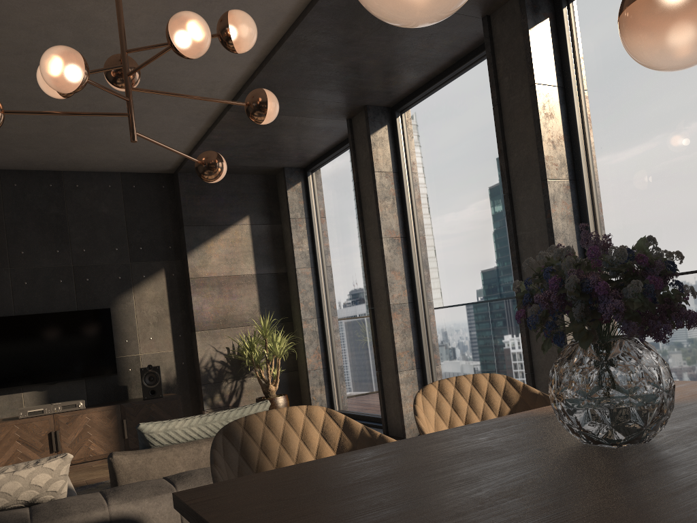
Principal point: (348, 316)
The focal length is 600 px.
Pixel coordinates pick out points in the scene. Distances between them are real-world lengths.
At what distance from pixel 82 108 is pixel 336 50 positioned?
217cm

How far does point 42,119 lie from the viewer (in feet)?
16.4

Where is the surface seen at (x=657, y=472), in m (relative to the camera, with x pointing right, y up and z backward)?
(0.46, -0.23, -0.89)

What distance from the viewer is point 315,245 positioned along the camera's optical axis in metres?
7.11

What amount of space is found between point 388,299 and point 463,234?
3.04ft

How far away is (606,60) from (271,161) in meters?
4.00

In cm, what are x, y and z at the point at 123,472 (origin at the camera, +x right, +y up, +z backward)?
(-80, -55, -214)

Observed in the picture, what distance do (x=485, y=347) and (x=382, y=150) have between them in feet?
6.67

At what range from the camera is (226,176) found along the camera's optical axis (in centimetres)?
706

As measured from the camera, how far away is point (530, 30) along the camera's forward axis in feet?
12.2

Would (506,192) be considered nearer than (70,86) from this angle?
No

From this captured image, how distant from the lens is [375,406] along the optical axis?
20.7 ft

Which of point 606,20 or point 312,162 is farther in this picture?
point 312,162

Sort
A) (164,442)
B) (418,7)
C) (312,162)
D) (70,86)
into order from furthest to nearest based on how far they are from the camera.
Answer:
1. (312,162)
2. (70,86)
3. (164,442)
4. (418,7)

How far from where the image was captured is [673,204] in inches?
131

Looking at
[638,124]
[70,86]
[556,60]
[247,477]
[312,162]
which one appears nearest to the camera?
[247,477]

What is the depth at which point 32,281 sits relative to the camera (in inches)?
243

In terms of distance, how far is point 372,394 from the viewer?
6.35 m

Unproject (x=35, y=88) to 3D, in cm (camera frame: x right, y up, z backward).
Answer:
(-230, 168, -443)

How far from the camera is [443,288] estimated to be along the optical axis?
16.9 feet

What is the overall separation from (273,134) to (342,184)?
97 cm

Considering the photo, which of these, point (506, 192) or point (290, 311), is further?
point (290, 311)

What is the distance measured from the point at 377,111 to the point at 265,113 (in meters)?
2.40
